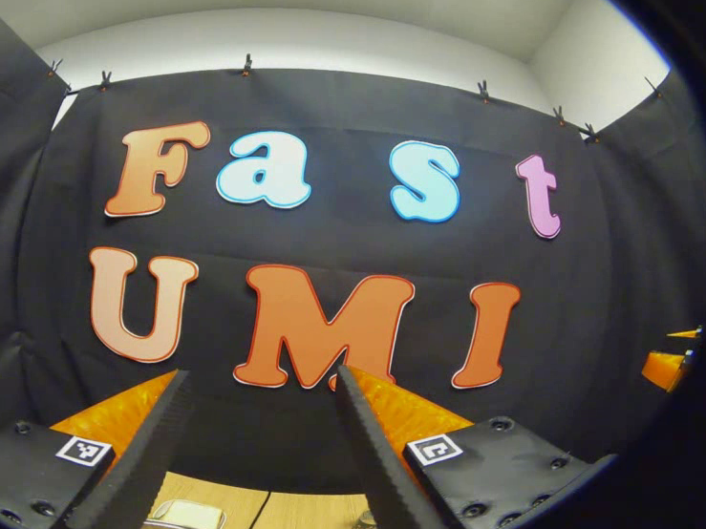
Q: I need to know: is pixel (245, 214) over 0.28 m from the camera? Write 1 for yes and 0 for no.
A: 1
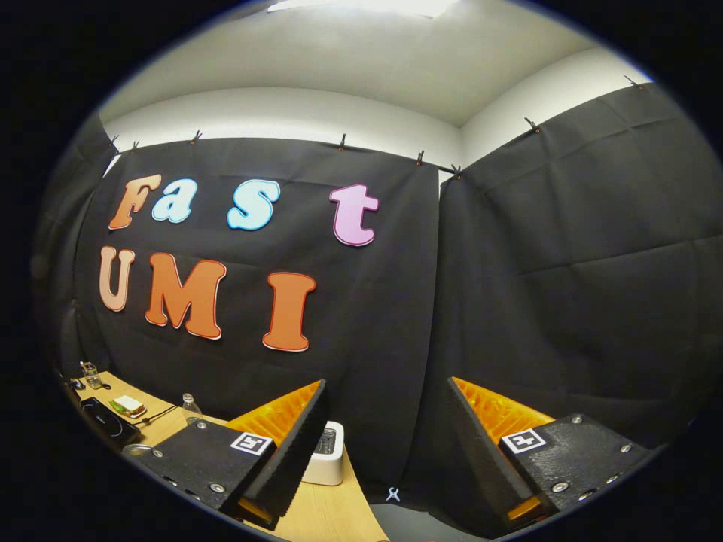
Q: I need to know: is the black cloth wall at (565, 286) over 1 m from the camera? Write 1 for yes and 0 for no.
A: 0
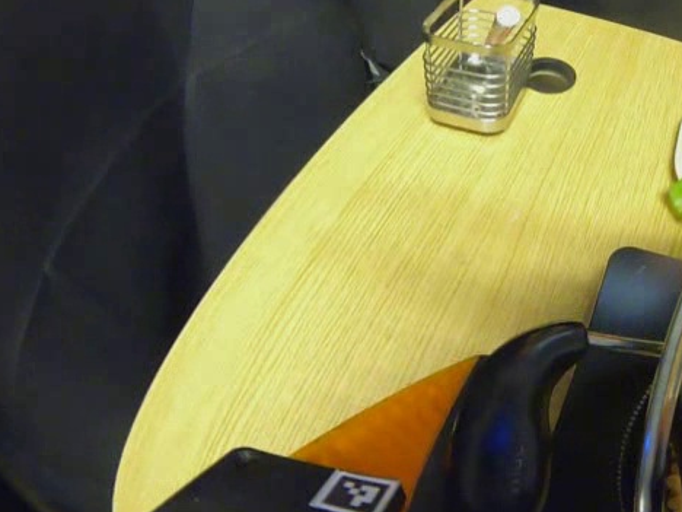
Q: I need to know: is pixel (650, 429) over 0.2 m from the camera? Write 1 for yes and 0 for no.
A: 0
